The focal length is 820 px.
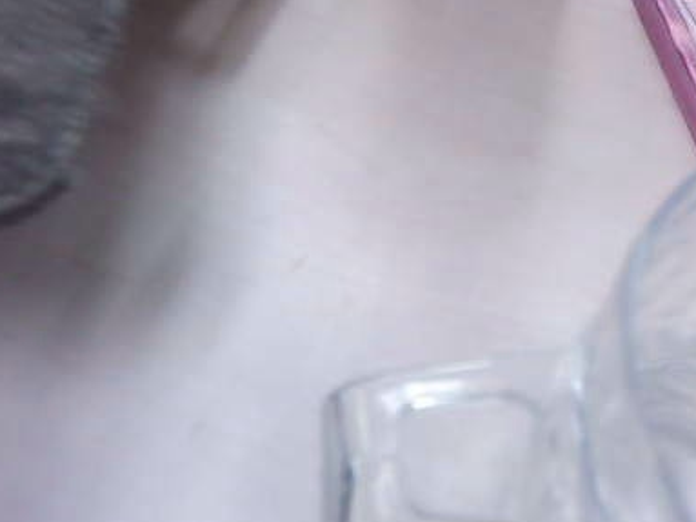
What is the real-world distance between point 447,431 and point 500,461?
13 mm

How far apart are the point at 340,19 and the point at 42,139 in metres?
0.140

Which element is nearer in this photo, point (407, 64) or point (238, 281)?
point (238, 281)

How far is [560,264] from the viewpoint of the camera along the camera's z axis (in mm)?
205

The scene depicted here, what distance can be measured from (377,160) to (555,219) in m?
0.050

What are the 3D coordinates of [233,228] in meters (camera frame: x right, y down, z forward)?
(-0.028, -0.008, 0.204)

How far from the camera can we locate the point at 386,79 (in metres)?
0.237

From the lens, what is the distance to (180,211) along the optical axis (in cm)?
20.5

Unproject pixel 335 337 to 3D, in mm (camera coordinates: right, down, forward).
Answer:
(-3, 17, 189)

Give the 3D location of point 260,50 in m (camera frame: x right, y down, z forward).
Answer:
(-0.025, -0.061, 0.239)

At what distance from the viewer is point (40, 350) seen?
0.182 metres

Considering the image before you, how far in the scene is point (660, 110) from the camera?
0.785 ft

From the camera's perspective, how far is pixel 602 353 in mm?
187

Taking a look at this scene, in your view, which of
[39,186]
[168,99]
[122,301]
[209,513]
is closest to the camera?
[39,186]

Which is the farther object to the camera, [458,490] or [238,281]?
[238,281]

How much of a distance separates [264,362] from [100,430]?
35 millimetres

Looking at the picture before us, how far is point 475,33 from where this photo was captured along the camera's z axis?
251 millimetres

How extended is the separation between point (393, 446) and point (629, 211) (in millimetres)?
94

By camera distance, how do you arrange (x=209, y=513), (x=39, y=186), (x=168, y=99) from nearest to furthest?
(x=39, y=186) → (x=209, y=513) → (x=168, y=99)

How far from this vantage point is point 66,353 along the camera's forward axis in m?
0.182

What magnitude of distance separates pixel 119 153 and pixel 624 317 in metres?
0.132

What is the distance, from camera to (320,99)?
23.1 cm

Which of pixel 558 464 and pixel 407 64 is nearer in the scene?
pixel 558 464
